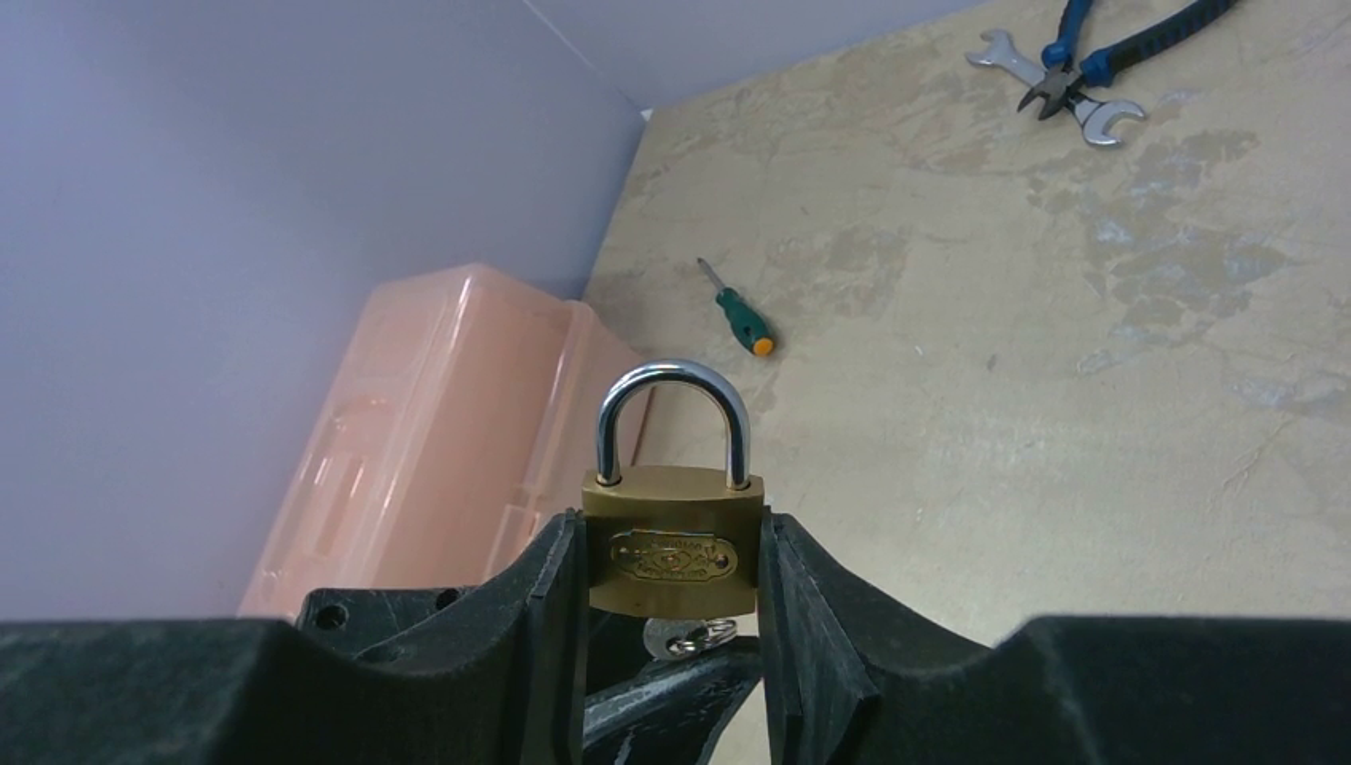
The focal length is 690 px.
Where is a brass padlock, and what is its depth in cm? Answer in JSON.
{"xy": [673, 517], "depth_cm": 13.4}
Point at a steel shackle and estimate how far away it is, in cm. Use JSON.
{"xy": [673, 370], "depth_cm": 13.0}
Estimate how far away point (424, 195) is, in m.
0.691
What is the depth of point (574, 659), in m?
0.106
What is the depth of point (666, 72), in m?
0.805
